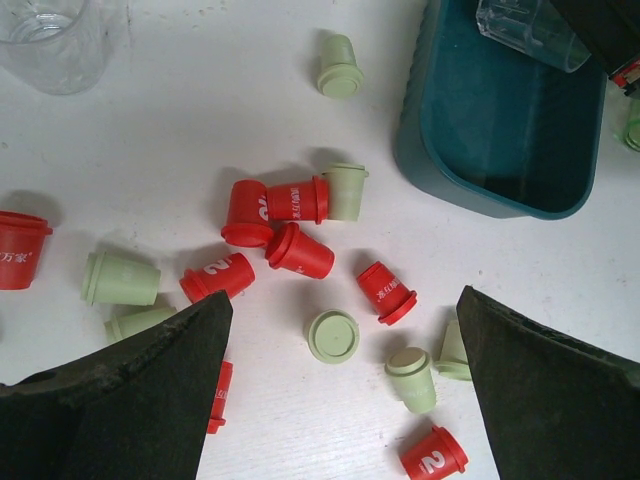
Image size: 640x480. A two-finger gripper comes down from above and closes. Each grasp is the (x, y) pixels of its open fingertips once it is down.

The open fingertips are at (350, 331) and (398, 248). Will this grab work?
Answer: No

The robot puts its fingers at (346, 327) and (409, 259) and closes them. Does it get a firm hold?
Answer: No

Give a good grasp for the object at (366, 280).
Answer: [[357, 314], [398, 269]]

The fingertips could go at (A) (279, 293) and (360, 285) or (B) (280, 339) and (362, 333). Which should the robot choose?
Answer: B

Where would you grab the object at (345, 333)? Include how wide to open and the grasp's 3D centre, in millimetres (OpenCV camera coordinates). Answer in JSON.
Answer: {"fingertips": [[307, 370], [337, 295]], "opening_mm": 58, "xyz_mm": [2, 67, 289]}

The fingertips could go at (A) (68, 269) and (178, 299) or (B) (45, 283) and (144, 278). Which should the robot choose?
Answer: A

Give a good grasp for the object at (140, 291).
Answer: [[121, 320], [134, 242]]

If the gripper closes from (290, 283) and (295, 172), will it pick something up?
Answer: Yes

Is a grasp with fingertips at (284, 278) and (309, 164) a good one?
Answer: Yes

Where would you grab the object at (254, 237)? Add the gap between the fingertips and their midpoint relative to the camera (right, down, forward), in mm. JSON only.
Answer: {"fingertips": [[277, 277], [308, 164]], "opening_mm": 90, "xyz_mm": [-20, -17, 295]}

